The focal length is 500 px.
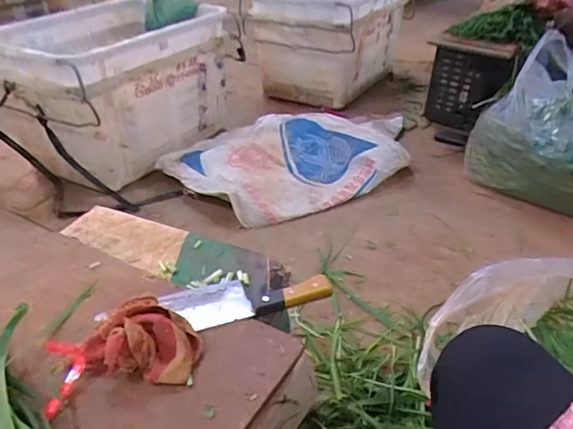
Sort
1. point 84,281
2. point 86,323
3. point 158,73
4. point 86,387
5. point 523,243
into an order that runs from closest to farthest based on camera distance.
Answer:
point 86,387 < point 86,323 < point 84,281 < point 523,243 < point 158,73

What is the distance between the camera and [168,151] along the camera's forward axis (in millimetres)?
1611

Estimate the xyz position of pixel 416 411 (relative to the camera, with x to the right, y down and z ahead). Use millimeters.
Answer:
(223, 339, 848)

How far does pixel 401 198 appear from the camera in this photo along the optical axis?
1.432 meters

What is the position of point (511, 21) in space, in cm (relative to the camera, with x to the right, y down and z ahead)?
(67.8, -58.1, 149.8)

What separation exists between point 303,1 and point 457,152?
765 millimetres

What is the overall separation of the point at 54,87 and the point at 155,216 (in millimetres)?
403

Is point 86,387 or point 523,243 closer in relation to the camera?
point 86,387

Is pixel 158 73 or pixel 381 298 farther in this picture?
pixel 158 73

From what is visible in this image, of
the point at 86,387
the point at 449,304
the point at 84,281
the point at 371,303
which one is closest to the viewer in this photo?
the point at 86,387

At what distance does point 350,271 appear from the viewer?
1.200 meters

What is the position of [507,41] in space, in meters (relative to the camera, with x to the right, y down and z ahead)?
(0.660, -0.516, 1.483)

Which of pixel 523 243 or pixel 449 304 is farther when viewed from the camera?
pixel 523 243

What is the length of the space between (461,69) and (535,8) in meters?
0.271

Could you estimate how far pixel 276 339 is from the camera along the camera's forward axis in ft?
1.787

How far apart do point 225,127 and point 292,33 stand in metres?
0.425

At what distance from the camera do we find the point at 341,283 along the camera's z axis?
45.84 inches

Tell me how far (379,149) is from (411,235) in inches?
11.69

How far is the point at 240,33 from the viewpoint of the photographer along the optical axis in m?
1.957

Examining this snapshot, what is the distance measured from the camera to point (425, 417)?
835 mm

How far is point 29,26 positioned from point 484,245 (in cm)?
144.2

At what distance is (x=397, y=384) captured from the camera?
2.947 ft

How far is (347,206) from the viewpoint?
1.414 m
